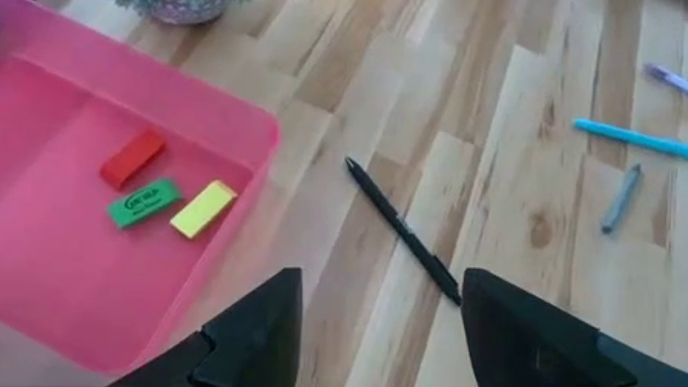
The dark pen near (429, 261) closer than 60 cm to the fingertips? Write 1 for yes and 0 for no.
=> 1
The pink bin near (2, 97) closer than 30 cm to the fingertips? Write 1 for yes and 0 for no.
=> 0
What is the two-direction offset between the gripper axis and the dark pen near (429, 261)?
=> right: 5.2 cm, down: 11.1 cm
